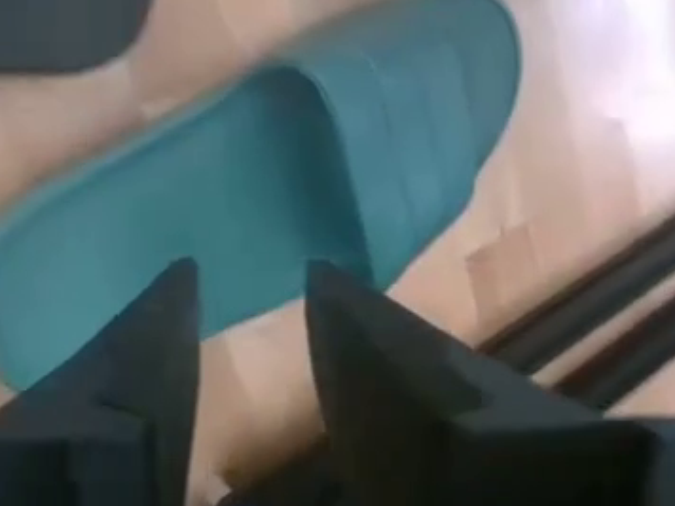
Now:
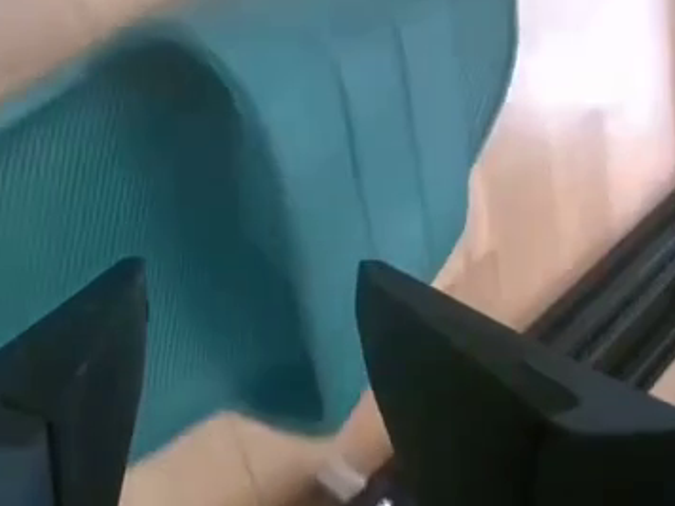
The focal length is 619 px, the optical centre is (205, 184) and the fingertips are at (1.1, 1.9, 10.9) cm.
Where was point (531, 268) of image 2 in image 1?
[566, 240]
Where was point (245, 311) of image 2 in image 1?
[330, 225]
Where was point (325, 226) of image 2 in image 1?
[374, 182]
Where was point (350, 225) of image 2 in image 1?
[391, 184]
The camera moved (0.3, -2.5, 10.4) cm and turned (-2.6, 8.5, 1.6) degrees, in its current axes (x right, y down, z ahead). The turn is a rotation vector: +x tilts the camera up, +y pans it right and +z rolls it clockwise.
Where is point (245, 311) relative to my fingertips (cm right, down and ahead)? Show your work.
In image 1: (330, 225)
Lens distortion: small
Without the rotation = (330, 225) rotated by (2.6, -8.5, -1.6) degrees = (237, 194)
Disparity in y = 194 - 311 = -117 px
Pixels from centre = 194 - 184 = 10 px
Depth = (focal length * move down - pixels from centre * move ahead) / disparity = (619 * (-2.5) - 10 * 10.4) / (-117) = (-1547.5 - 104) / (-117) = -1651.5 / (-117) = 14.1 cm
Right of the camera = (x - centre x) * depth / focal length = (245 - 205) * 14.1 / 619 = 0.9 cm
Down from the camera = (y - centre y) * depth / focal length = (311 - 184) * 14.1 / 619 = 2.9 cm
From the fingertips = (right, down, depth) - fingertips = (0.9, 2.9, 14.1) - (1.1, 1.9, 10.9) = (-0.2, 1.0, 3.2) cm
Between the fingers? no
